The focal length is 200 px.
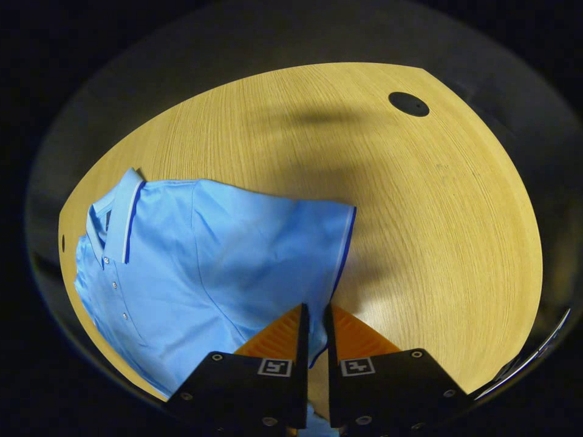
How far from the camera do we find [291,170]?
15.2 centimetres

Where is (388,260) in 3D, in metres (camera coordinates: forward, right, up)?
(0.128, 0.071, -0.035)

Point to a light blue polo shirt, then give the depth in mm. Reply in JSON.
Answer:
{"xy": [196, 267], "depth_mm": 142}

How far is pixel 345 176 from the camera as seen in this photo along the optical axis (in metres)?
0.146

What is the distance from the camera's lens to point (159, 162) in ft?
0.578

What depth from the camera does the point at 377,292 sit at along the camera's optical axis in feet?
0.408

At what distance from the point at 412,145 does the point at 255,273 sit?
0.186m

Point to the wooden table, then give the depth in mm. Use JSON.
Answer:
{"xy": [439, 212], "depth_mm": 130}

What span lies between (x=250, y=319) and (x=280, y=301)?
30 millimetres

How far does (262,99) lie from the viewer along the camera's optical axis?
17.7 centimetres

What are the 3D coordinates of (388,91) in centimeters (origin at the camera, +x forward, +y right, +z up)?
(16.4, 11.0, 17.6)

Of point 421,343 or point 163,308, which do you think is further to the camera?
point 163,308

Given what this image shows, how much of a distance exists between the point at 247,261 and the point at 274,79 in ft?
0.777

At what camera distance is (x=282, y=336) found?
0.090m

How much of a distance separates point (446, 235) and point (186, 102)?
1.162 ft

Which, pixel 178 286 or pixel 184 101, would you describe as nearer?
pixel 178 286

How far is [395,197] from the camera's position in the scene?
0.138 m

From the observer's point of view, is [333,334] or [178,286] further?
[178,286]

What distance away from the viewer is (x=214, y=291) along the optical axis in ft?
0.443
